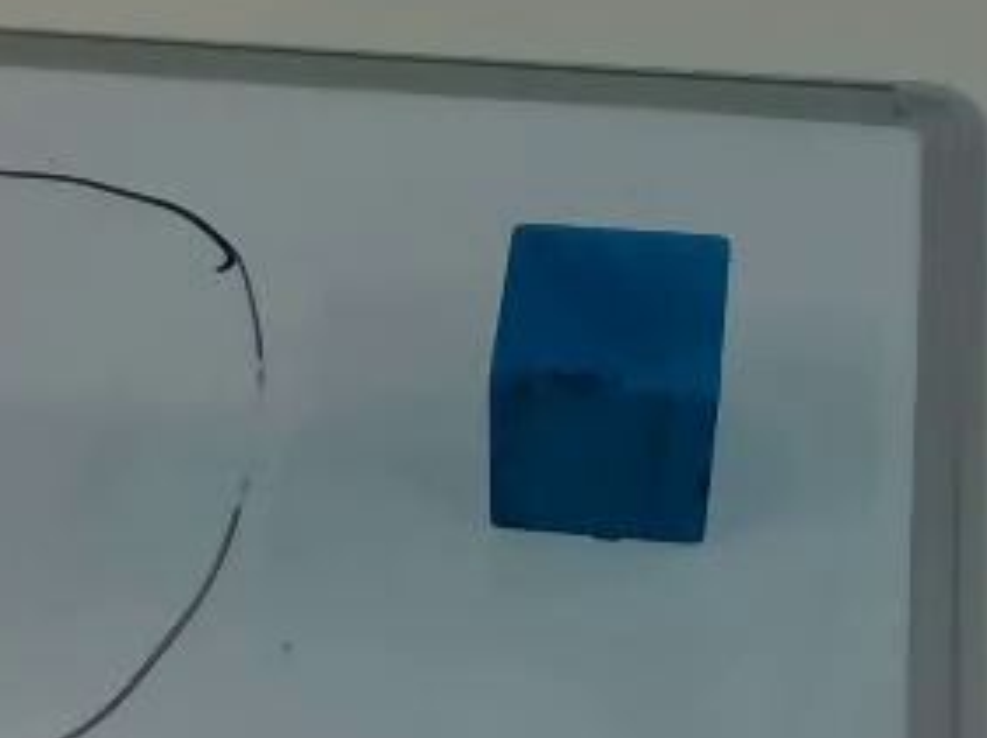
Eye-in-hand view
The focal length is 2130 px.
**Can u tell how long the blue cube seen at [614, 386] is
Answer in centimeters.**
6.8 cm

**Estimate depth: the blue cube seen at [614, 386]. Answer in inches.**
17.5 in

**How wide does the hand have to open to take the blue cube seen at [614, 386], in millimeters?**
48 mm

